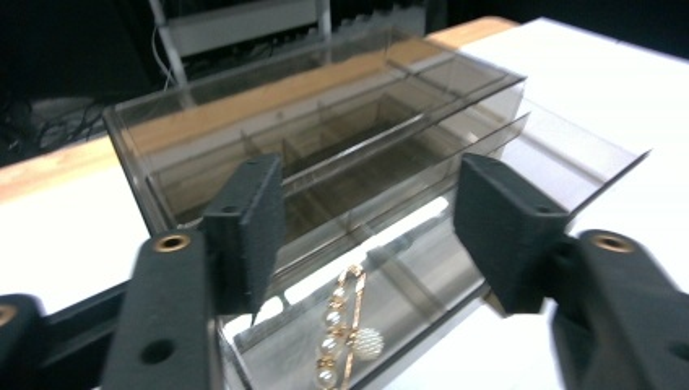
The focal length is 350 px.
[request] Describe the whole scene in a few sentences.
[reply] A transparent, grey-tinted plastic organizer sits on a white surface with a wooden edge, and a drawer at its front is pulled open. Inside the drawer lies a gold-coloured pin-like ornament with pearly beads. Dark gripper jaws frame the view on both sides, and the background is dark with some cables and a pale frame.
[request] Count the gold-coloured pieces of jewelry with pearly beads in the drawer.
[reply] There is one.
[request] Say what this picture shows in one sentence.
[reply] A dark two-jawed gripper is held over a clear, smoky plastic organizer with an open drawer containing a gold and pearl-beaded piece of jewelry.
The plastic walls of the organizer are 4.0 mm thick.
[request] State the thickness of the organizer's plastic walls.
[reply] 4.0 mm
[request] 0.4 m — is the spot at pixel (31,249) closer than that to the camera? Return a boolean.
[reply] true
